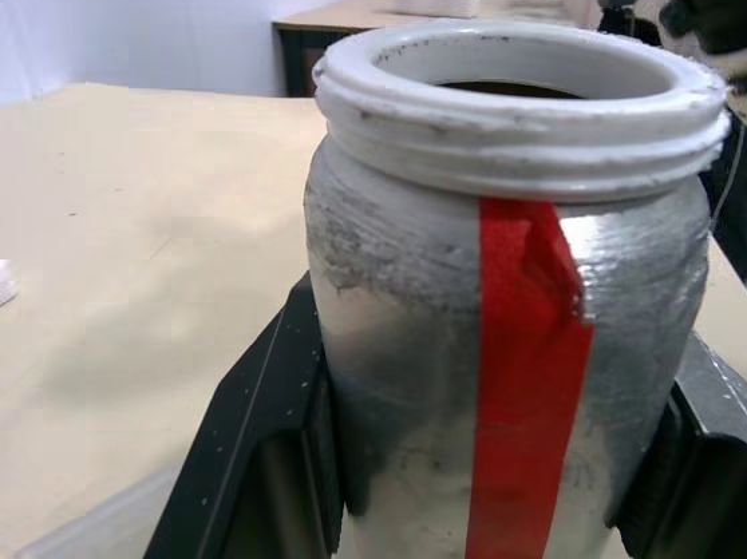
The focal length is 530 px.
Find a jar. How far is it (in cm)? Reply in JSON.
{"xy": [418, 138], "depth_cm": 5.1}
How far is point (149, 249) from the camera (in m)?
0.38
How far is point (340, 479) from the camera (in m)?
0.07
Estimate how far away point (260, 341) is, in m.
0.07
